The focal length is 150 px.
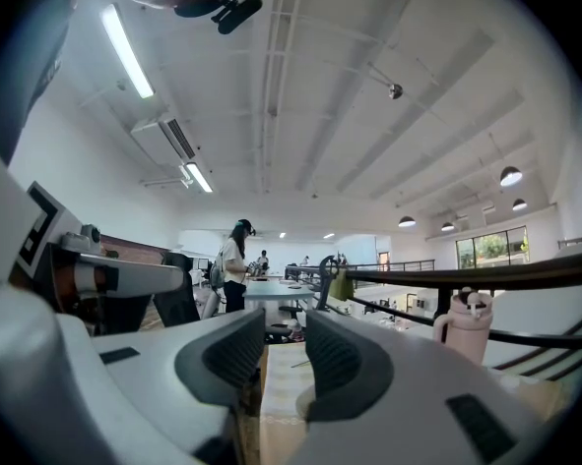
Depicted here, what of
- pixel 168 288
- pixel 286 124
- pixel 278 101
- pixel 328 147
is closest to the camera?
pixel 168 288

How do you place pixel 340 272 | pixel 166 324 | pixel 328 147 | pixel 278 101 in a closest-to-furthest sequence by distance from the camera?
pixel 166 324
pixel 340 272
pixel 278 101
pixel 328 147

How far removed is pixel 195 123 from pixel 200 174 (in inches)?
38.95

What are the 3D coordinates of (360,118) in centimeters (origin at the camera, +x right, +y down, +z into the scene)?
(135.5, -220.3, 232.6)

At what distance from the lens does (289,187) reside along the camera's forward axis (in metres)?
4.698

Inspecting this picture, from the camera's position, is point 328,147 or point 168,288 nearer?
point 168,288

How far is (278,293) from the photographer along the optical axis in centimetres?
160.5

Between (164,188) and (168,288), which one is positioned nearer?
(168,288)

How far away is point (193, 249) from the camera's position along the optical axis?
453.5 centimetres

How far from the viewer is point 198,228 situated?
4.115 meters

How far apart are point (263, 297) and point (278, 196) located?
3689 millimetres

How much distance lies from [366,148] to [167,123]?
153.74 inches

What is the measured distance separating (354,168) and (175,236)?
578.9 cm

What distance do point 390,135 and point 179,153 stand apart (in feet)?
13.812

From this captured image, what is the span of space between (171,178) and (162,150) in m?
1.482

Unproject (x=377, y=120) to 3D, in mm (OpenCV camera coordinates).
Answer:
(1724, -2229, 2321)

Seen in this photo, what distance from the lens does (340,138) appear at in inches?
111.99

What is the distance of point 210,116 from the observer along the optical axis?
6.449ft

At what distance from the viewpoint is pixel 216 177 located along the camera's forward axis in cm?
367.3

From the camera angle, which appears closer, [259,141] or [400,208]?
[259,141]

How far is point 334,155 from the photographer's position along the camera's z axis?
11.128 ft

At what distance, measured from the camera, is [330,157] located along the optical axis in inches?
136.54

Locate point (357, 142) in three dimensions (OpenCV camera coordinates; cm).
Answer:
(152.4, -205.8, 293.6)
